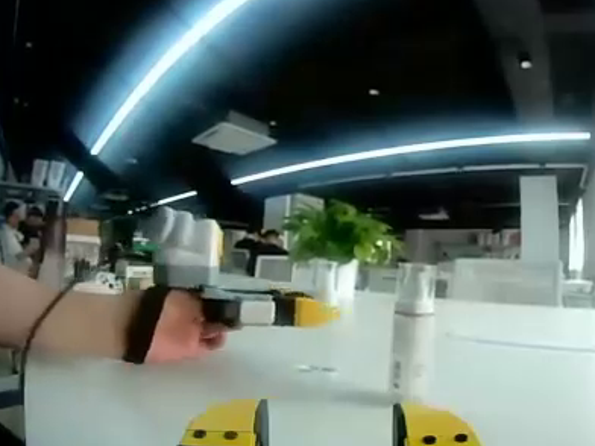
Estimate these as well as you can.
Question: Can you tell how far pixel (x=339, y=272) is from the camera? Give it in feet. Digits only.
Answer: 3.2

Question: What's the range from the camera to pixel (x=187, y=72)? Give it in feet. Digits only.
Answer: 9.6

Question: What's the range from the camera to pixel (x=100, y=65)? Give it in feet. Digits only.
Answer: 8.6

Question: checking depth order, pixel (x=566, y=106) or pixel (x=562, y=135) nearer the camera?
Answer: pixel (x=566, y=106)

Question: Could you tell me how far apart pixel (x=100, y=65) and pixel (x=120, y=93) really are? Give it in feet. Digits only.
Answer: 1.7

